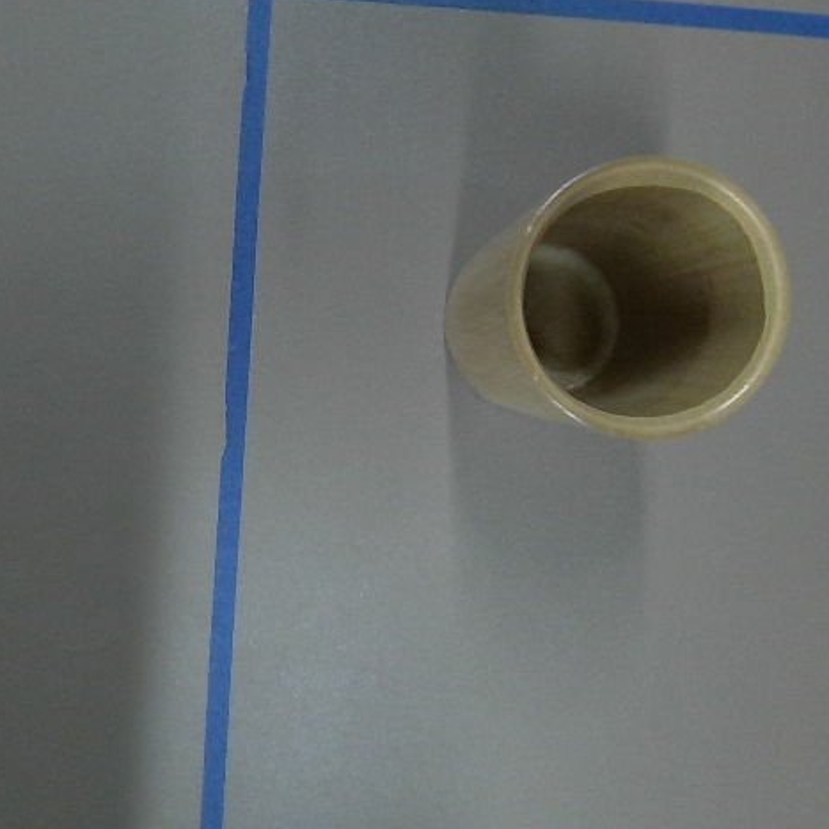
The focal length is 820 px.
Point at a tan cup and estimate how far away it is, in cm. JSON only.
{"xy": [627, 313], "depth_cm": 34.8}
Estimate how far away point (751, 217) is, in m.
0.244
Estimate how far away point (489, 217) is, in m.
0.359
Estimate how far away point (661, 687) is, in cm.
37.4
